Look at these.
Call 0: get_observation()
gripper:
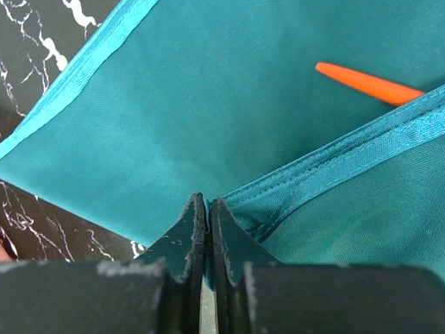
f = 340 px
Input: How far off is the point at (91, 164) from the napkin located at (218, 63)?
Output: about 0.105 m
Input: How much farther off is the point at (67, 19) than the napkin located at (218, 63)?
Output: about 0.037 m
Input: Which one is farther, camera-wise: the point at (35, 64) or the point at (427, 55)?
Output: the point at (35, 64)
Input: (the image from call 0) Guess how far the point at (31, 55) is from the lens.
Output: about 0.218 m
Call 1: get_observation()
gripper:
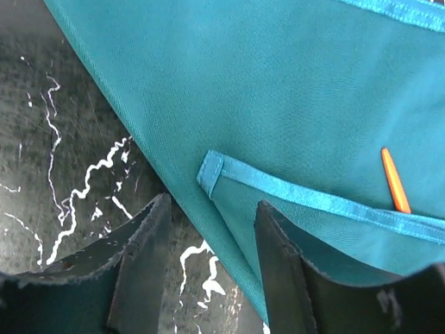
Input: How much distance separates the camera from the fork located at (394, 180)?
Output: about 0.201 m
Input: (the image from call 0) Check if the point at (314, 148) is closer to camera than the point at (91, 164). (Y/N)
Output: Y
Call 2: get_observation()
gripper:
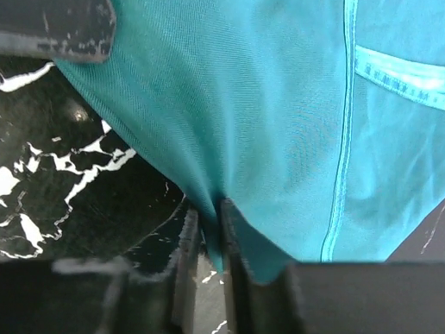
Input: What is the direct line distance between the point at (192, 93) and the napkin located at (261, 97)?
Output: about 0.035 m
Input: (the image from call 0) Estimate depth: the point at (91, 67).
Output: about 0.194 m
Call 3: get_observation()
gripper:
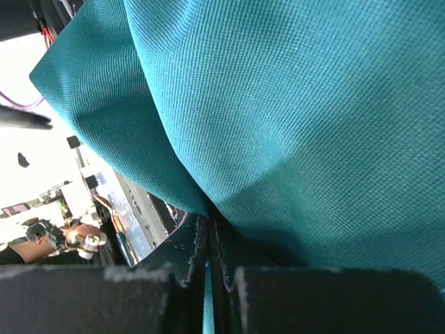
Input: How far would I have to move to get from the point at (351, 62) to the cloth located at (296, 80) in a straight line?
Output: about 0.012 m
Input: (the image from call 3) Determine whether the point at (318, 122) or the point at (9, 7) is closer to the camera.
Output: the point at (318, 122)
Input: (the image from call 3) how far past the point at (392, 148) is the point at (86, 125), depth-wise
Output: about 0.038 m
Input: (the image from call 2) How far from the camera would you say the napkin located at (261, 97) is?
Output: about 0.153 m
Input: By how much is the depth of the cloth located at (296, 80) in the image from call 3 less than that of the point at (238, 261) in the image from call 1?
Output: 0.103 m
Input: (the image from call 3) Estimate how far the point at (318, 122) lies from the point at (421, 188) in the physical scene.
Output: about 0.023 m
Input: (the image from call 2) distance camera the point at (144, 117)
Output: about 0.130 m
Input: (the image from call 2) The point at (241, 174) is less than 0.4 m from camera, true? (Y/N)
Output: Y
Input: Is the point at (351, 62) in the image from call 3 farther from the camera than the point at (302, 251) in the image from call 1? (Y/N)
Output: N
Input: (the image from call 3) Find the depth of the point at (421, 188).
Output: about 0.065 m
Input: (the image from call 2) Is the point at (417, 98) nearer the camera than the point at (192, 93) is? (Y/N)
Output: N
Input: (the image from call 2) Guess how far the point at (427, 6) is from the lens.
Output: about 0.203 m
